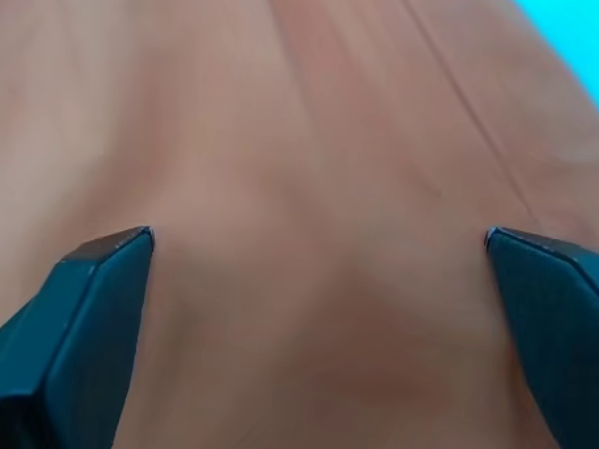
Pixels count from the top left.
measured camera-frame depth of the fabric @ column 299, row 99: 0.110 m
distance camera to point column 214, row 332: 0.095 m
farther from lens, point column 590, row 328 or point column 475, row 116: point column 475, row 116
